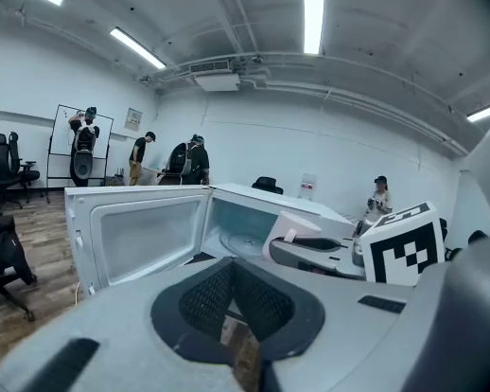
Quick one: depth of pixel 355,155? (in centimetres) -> 236.5 centimetres
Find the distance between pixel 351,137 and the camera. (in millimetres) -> 2355 millimetres
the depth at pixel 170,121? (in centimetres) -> 331.9 centimetres
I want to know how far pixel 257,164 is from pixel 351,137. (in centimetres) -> 196.1 centimetres
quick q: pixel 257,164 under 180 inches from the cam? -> Yes
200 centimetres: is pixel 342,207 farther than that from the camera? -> Yes
